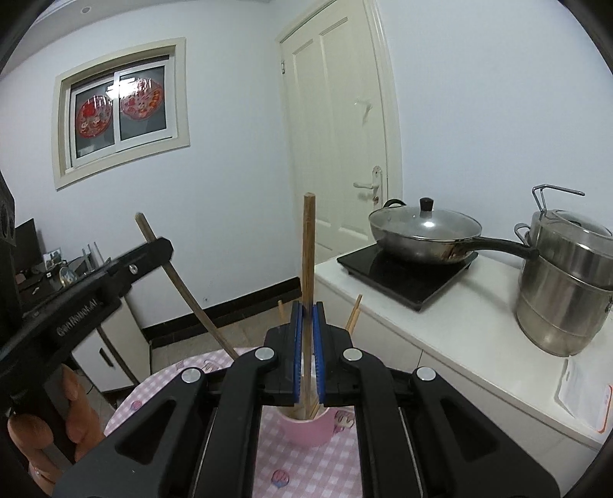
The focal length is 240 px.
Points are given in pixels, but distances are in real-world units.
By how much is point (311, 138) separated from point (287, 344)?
1.44m

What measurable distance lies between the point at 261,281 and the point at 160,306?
0.83m

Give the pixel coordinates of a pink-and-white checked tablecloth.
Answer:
(307, 471)

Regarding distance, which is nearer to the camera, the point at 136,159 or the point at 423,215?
the point at 423,215

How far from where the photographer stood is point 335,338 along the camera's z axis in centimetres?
9.3

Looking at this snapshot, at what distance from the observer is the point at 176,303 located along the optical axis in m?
1.54

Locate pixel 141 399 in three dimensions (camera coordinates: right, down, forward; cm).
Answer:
(-34.6, 31.5, 33.4)

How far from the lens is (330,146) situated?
1.21 metres

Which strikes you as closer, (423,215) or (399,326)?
(399,326)

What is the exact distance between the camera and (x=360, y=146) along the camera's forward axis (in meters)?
1.02

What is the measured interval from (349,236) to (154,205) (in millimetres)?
1237

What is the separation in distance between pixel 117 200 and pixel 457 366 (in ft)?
5.80

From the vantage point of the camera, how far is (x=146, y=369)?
1.14m

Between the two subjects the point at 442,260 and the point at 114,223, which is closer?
the point at 442,260

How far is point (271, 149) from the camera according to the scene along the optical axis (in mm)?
1577

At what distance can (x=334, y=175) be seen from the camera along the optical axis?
1259mm

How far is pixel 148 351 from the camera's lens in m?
1.32

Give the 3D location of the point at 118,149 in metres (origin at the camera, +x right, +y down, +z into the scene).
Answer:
(-1.247, -0.674, 1.112)
